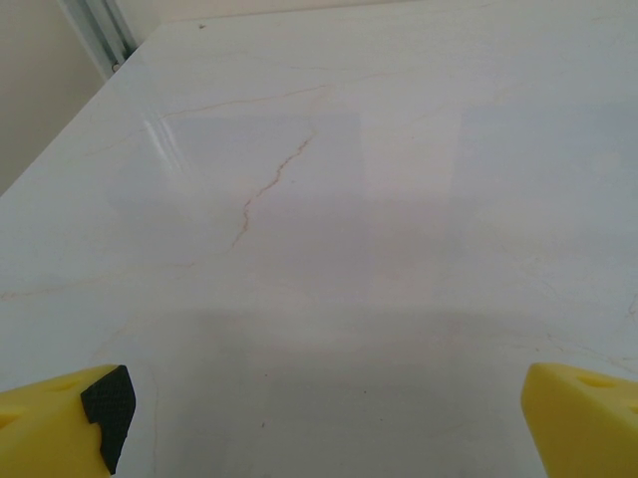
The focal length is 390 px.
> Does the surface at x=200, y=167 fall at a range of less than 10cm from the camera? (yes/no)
No
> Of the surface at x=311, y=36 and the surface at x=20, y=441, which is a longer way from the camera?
The surface at x=311, y=36
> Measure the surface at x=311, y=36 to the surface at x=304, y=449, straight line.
Approx. 34.0cm
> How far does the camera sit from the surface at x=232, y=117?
Approx. 28.6cm
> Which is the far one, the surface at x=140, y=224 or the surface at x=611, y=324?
The surface at x=140, y=224
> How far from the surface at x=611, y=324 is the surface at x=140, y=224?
Approx. 23.5cm
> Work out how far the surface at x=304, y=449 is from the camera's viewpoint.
Approx. 14.0cm
